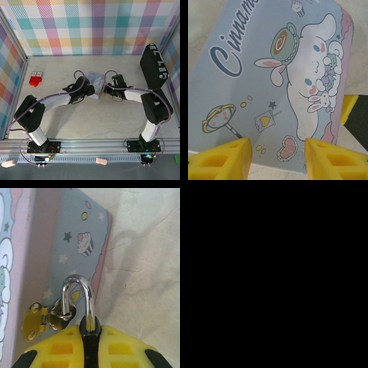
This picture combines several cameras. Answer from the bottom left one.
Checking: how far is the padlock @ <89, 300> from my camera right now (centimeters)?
7.9 centimeters
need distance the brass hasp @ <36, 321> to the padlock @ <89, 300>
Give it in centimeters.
3.2 centimeters
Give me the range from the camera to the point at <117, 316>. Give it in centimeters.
12.2 centimeters
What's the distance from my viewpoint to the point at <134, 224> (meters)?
0.115 meters
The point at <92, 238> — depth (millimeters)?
108 millimeters
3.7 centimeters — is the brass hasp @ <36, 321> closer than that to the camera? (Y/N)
N
